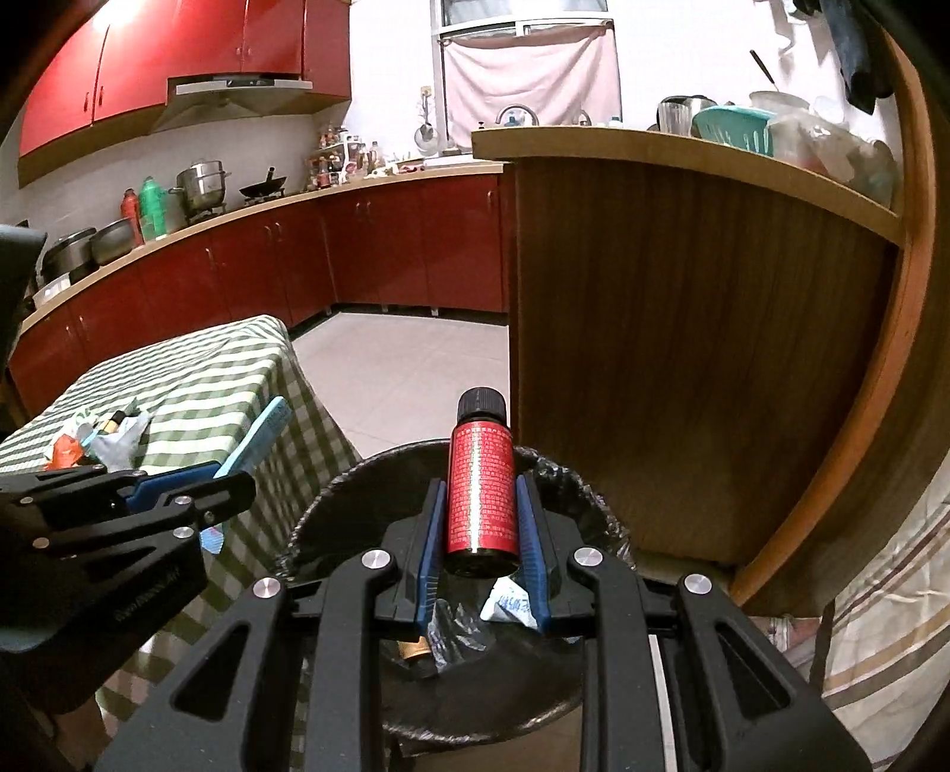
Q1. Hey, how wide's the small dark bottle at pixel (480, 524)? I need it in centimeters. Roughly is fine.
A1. That'd be about 2 centimeters.

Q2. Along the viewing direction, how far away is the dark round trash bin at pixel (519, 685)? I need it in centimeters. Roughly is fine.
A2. It's 16 centimeters away.

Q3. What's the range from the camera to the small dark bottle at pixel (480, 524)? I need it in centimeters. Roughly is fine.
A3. The camera is 10 centimeters from the small dark bottle at pixel (480, 524).

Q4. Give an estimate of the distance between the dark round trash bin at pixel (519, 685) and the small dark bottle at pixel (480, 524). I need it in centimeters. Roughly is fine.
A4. That's roughly 14 centimeters.

